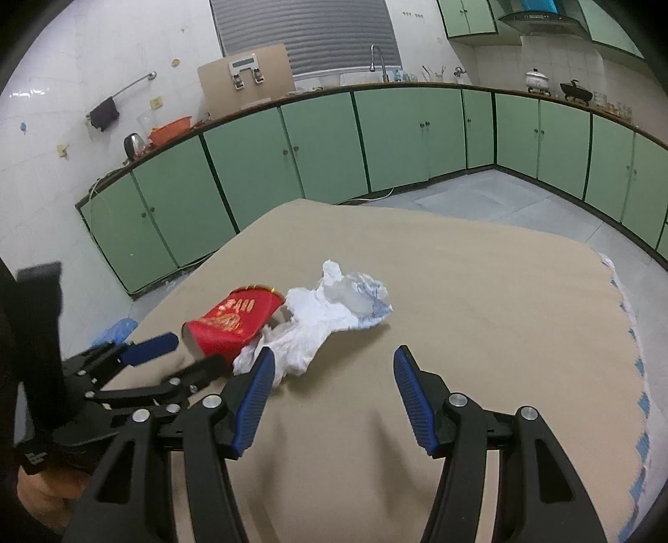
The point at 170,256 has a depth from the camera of 4.4 feet.
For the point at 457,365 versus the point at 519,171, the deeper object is the point at 519,171.
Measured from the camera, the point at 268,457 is 0.5 feet away.
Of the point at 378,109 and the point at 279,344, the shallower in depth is the point at 279,344.
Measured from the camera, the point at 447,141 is 5.1 feet away.
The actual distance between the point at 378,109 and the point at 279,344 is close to 5.3 feet.
